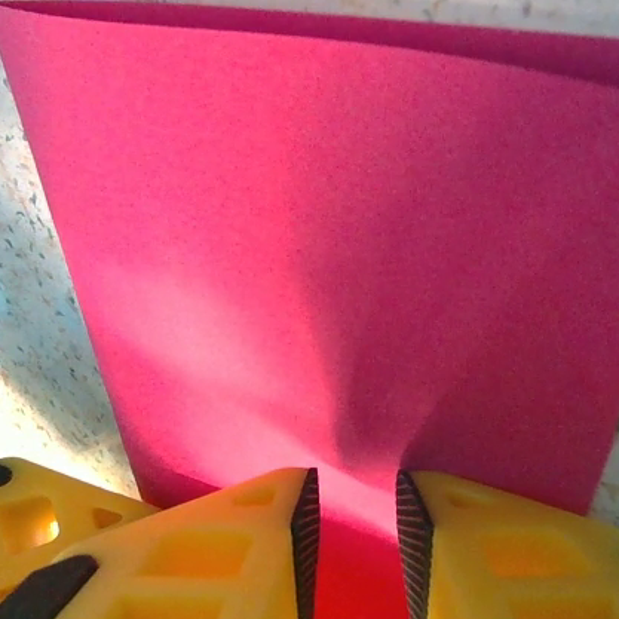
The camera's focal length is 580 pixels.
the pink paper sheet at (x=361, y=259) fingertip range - 4 centimetres
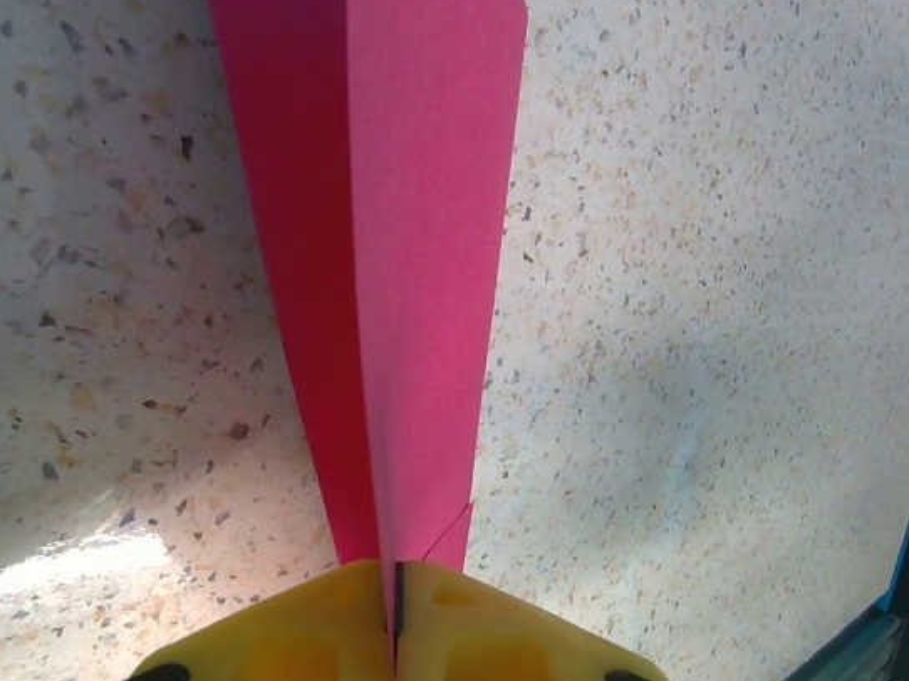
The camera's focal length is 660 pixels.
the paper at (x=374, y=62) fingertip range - 8 centimetres
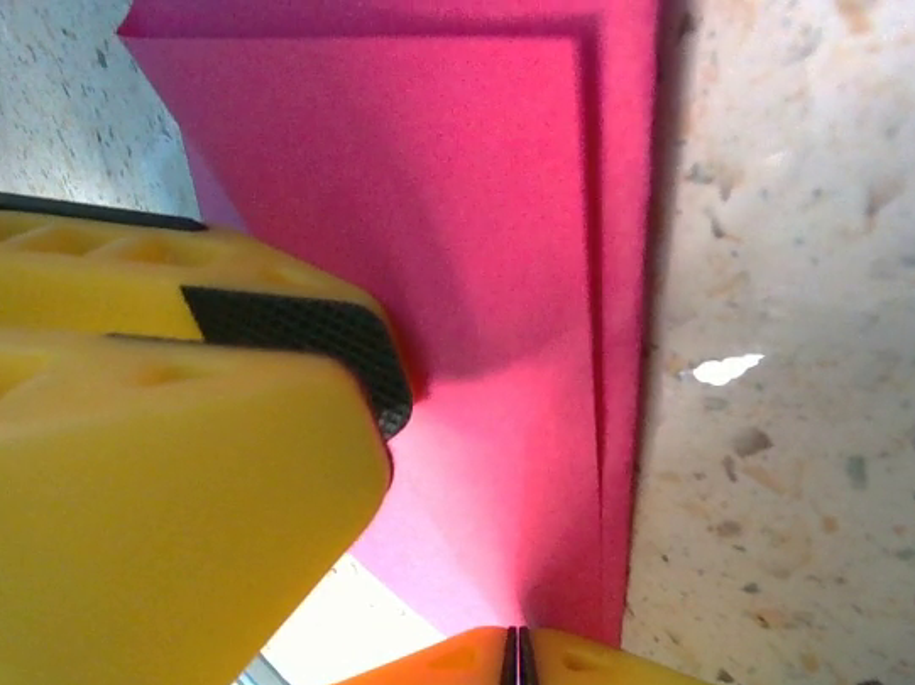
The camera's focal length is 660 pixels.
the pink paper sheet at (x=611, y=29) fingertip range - 8 centimetres
